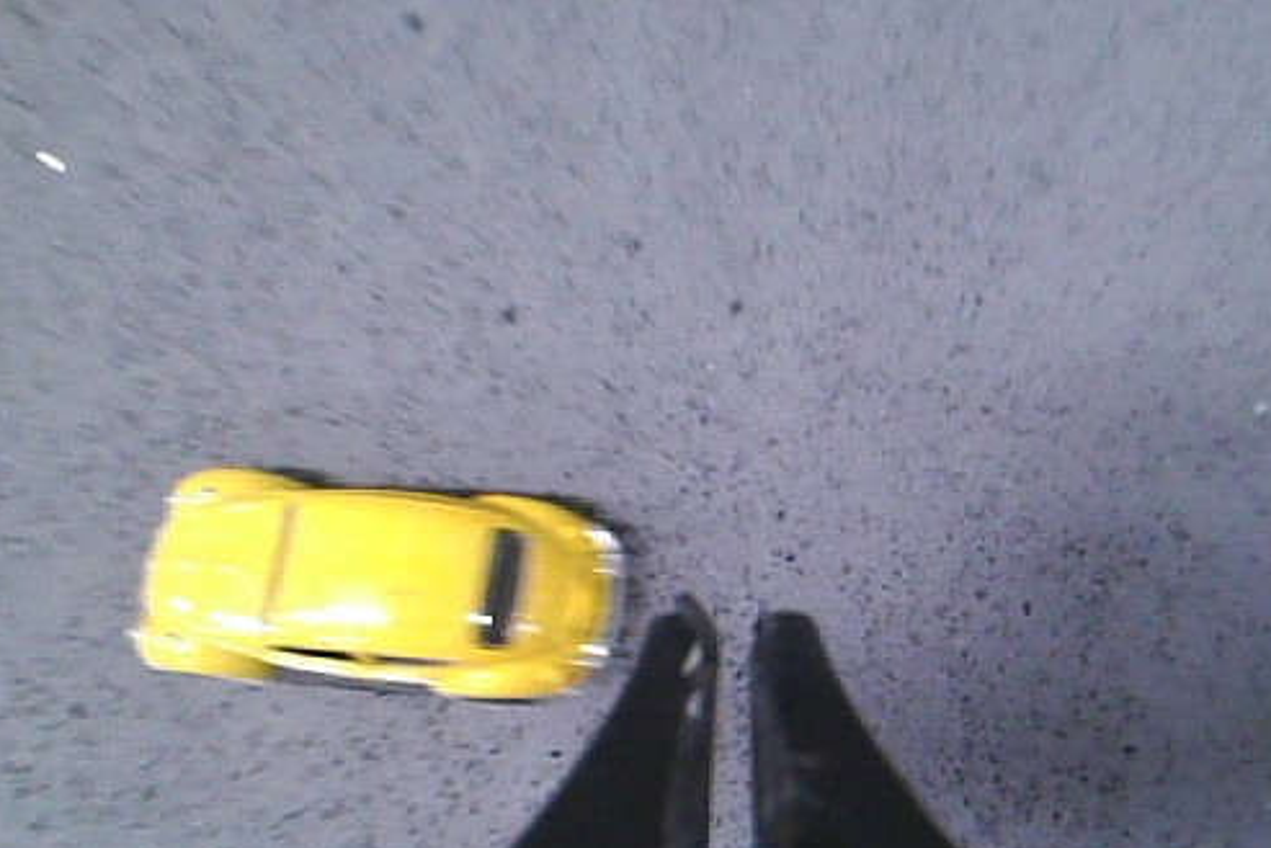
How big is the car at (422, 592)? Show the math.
True size ≈ 10.8 cm
Endpoints: (144, 565), (619, 611)
Size in the image = √((619 - 144)² + (611 - 565)²) = 477 px
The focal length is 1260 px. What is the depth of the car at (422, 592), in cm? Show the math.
Distance from the camera = focal length × true size / size in the image = 1260 × 10.8 / 477 = 28.5 cm
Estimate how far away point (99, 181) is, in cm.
34.4
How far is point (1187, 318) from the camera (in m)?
0.33
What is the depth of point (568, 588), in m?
0.29
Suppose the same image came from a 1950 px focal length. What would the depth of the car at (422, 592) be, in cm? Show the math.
Distance from the camera = focal length × true size / size in the image = 1950 × 10.8 / 477 = 44.2 cm
